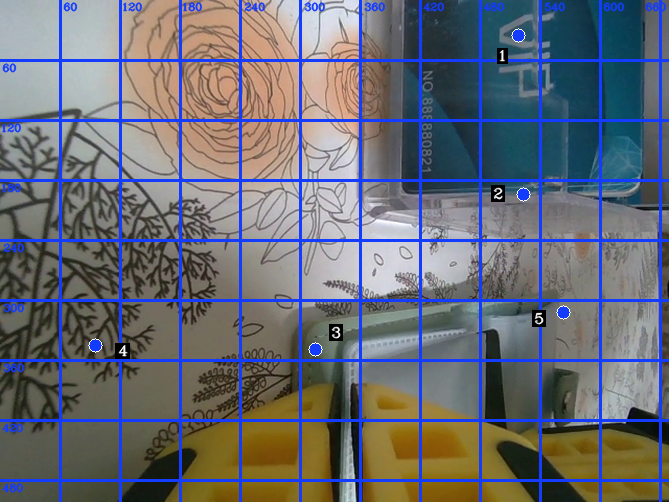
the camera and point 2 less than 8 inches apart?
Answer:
Yes
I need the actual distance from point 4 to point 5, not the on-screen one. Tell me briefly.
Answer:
Somewhere around 9.7 inches.
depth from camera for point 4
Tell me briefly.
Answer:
I'd say 2.6 inches.
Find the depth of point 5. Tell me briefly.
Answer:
Around 9.4 inches.
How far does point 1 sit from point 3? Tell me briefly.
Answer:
About 3.5 inches.
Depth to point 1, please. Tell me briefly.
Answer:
3.8 inches from the camera.
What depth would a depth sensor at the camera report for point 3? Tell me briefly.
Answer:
I'd estimate 3.8 inches.
